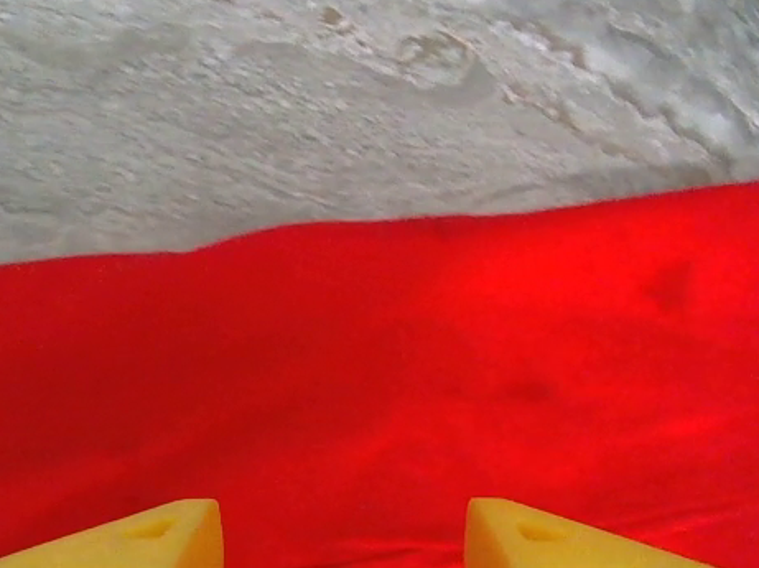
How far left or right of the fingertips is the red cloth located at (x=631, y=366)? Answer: right: 3.0 inches
